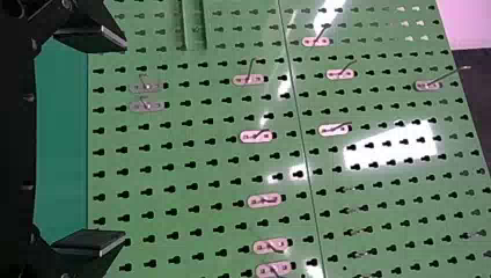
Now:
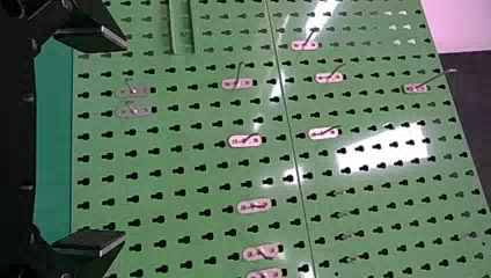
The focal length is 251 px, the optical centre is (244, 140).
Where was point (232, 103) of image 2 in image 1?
[243, 99]
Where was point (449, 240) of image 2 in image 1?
[459, 237]
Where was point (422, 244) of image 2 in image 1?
[430, 241]
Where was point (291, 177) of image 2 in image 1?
[301, 173]
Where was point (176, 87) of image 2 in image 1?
[188, 83]
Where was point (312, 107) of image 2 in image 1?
[322, 103]
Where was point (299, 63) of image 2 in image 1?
[310, 59]
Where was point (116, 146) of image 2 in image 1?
[130, 140]
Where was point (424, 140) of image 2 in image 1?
[435, 138]
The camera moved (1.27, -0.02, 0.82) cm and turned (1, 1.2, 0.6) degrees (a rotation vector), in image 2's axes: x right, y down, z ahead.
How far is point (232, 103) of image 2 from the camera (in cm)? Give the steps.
Same point in image 1: (243, 99)
Lens distortion: small
Corrected for the turn = (243, 99) rotated by (-1, -1.2, -0.6) degrees = (237, 104)
Shift in x = 237 - 232 = 5 px, too small to triangulate
Estimated depth: about 61.7 cm
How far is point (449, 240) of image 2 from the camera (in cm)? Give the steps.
Same point in image 1: (459, 237)
Lens distortion: small
Corrected for the turn = (459, 237) rotated by (-1, -1.2, -0.6) degrees = (452, 238)
Shift in x = 452 - 449 = 3 px, too small to triangulate
Estimated depth: about 61.9 cm
